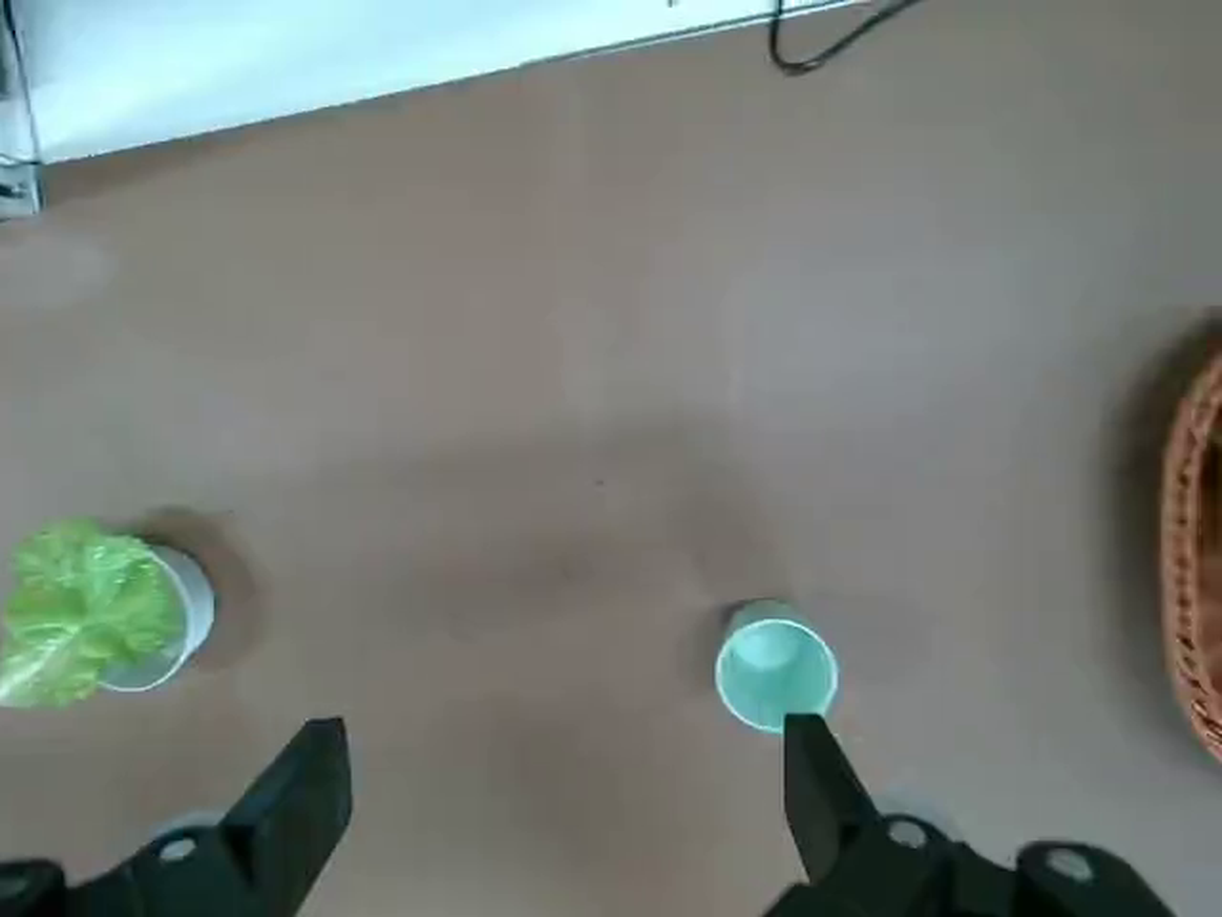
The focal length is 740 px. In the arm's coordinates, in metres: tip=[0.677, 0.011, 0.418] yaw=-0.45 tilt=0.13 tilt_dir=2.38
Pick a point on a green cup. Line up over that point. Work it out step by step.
Green cup: at (778, 669)
Going straight down, the gripper lands at: (672, 491)
Offset right in the image ≈ 0.080 m
Offset up in the image ≈ -0.133 m
Image right, in the arm's axes = (cos(yaw), sin(yaw)) = (cos(-0.45), sin(-0.45)) = (0.900, -0.435)
Image up, in the arm's axes = (-sin(yaw), cos(yaw)) = (0.435, 0.900)
Move = offset right * image right + offset up * image up = 0.080 * (0.900, -0.435) + (-0.133) * (0.435, 0.900) = (0.014, -0.155) m
Target = tip + move = (0.677, 0.011) + (0.014, -0.155) = (0.691, -0.144) m
Distance to move = sqrt(0.014^2 + (-0.155)^2) = 0.156 m
Lined up to begin with (within 0.02 m)? 0.156 >= 0.02, so no
